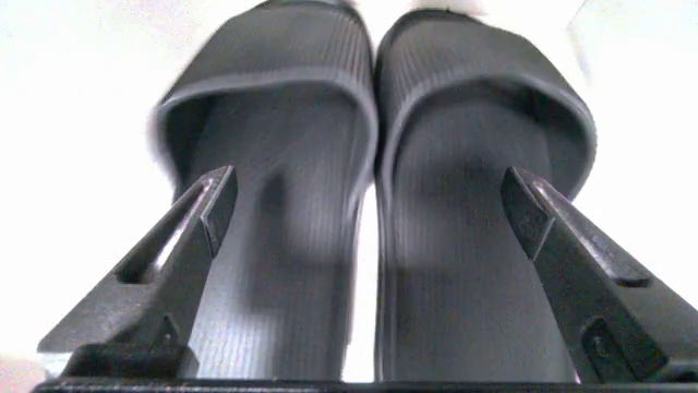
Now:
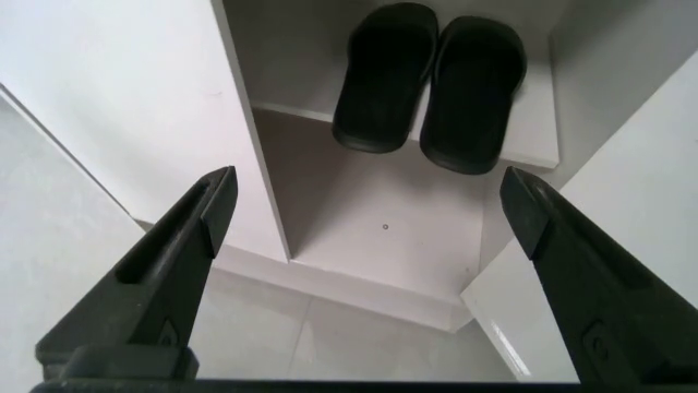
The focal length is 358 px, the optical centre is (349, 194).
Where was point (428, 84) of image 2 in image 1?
[365, 204]
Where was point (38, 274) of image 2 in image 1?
out of view
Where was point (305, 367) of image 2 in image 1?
out of view
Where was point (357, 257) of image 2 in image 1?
out of view
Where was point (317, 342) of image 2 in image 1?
out of view
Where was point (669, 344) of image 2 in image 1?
on the gripper
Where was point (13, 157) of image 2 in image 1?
out of view
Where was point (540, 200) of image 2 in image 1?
on the gripper
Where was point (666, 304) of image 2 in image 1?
on the gripper
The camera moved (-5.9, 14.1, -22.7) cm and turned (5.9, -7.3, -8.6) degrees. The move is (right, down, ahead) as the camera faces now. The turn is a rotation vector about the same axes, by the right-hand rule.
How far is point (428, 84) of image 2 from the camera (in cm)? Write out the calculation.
Match in image 1: (365, 204)
Lens distortion: small
With the camera's turn undone = (365, 204) rotated by (-5.9, 7.3, 8.6) degrees = (407, 247)
Parallax in y = 247 - 84 = 163 px
Pixels from centre = 247 - 194 = 53 px
Depth = (focal length · move down - pixels from centre · move ahead) / parallax = (358 · 14.1 - 53 · (-22.7)) / 163 = (5047.8 - (-1203.1)) / 163 = 6250.9 / 163 = 38.3 cm
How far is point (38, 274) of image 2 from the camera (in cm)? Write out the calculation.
Match in image 1: out of view, so can't triangulate
Estimated depth ≈ 65.6 cm
